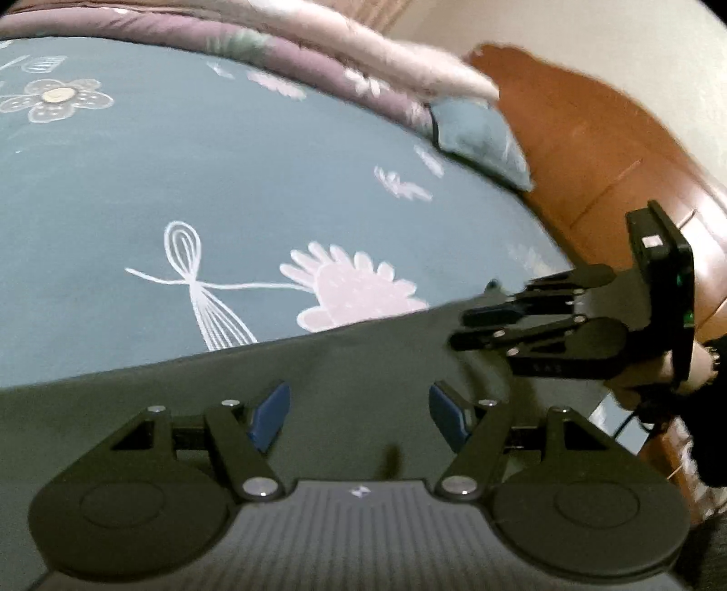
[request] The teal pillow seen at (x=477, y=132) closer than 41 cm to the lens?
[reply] No.
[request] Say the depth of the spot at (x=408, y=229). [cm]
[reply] 42.6 cm.
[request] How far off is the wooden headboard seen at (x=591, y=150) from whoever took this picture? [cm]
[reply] 87.7 cm.
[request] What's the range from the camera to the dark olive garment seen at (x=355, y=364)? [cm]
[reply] 22.1 cm.
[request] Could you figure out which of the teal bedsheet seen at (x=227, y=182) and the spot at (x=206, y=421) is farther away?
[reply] The teal bedsheet seen at (x=227, y=182).
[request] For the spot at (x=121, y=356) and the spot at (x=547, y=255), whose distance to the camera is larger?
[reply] The spot at (x=547, y=255).
